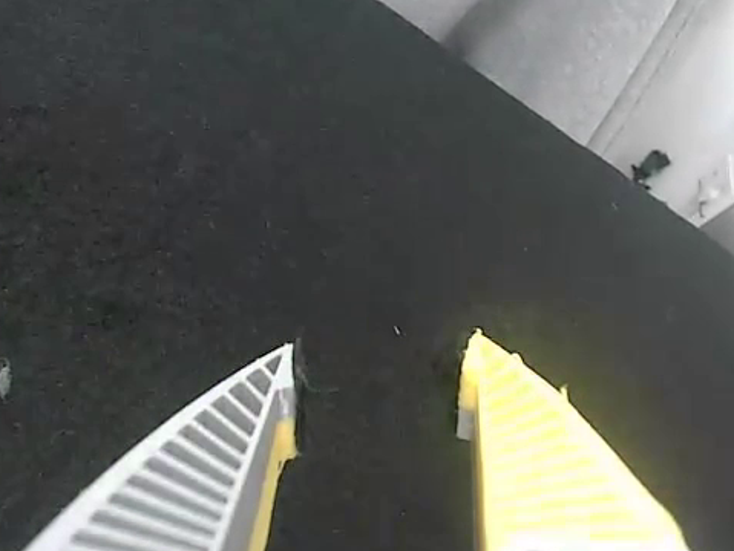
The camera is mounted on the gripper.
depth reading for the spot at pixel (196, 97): 32 centimetres
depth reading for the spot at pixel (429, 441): 27 centimetres
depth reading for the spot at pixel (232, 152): 31 centimetres
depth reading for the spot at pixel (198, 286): 26 centimetres
